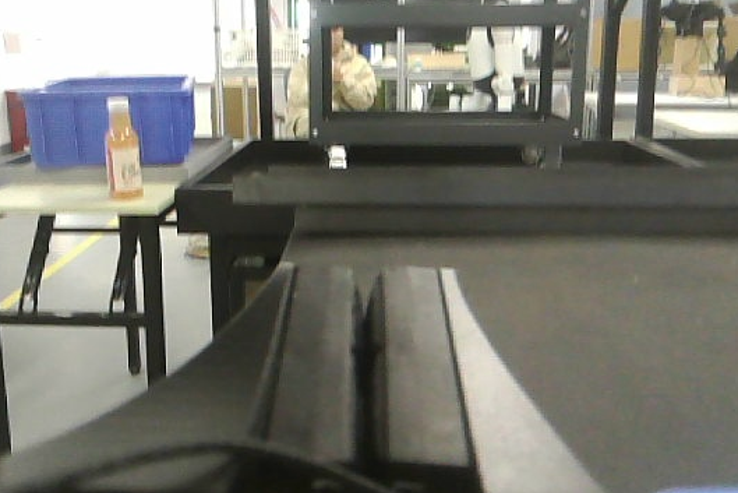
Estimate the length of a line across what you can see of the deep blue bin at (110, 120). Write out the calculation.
True span ≈ 31.6 cm
Opposite edges: (27, 123), (193, 118)
Apparent span = √((193 - 27)² + (123 - 118)²) = 166 px
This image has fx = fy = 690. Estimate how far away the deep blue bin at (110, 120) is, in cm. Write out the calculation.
Distance from the camera = focal length · true span / apparent span = 690 · 31.6 / 166 = 131.3 cm
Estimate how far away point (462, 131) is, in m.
1.550
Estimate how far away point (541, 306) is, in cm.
71.0
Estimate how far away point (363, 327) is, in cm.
10.0
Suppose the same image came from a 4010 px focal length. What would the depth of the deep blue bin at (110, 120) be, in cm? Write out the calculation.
Distance from the camera = focal length · true span / apparent span = 4010 · 31.6 / 166 = 763.3 cm
